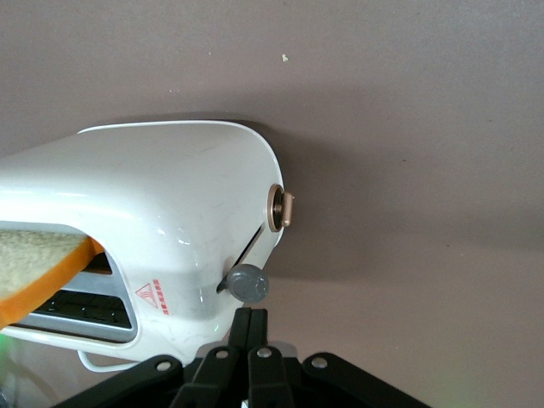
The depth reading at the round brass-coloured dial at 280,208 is 272 mm.
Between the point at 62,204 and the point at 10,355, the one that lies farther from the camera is the point at 10,355.
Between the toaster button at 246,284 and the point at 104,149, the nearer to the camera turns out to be the toaster button at 246,284.
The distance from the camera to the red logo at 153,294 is 180 mm.
